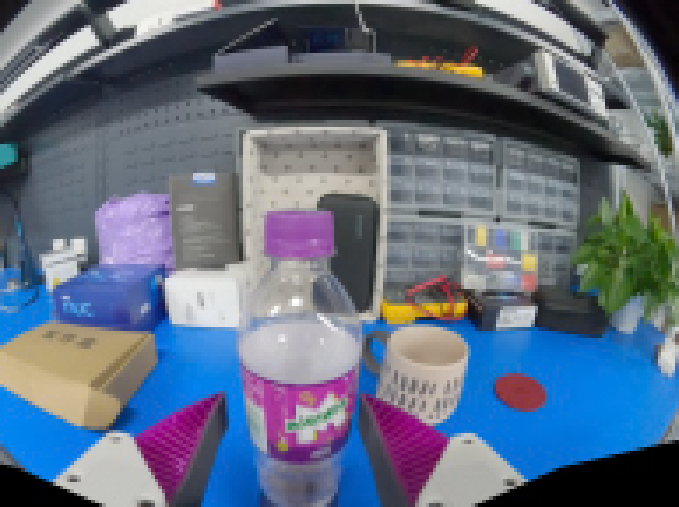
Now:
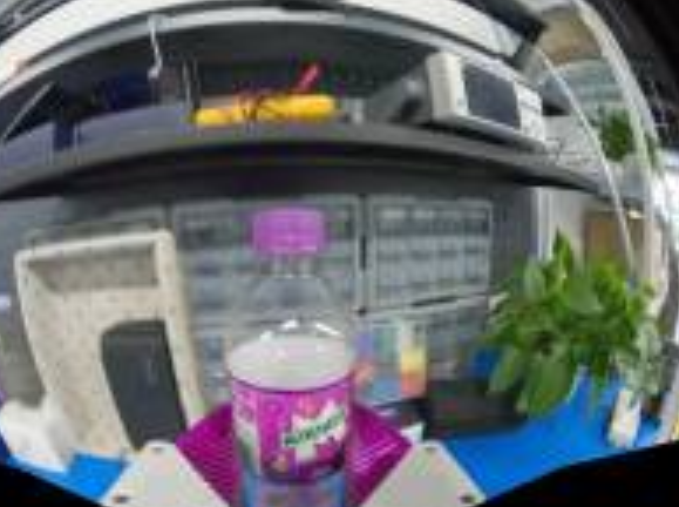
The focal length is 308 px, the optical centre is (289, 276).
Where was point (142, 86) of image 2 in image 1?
[338, 38]
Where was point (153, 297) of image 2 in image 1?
[358, 181]
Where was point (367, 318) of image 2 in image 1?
[500, 225]
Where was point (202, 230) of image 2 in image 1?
[396, 140]
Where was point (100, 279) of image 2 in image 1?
[313, 164]
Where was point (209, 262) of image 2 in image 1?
[399, 163]
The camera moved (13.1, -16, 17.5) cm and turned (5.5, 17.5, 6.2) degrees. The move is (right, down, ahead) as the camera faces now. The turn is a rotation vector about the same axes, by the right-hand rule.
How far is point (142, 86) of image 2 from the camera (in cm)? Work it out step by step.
Match in image 1: (338, 38)
Lens distortion: too large to triangulate
Estimated depth ~ 38.7 cm
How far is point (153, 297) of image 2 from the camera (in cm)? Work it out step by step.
Match in image 1: (358, 181)
Lens distortion: too large to triangulate
Estimated depth ~ 41.0 cm
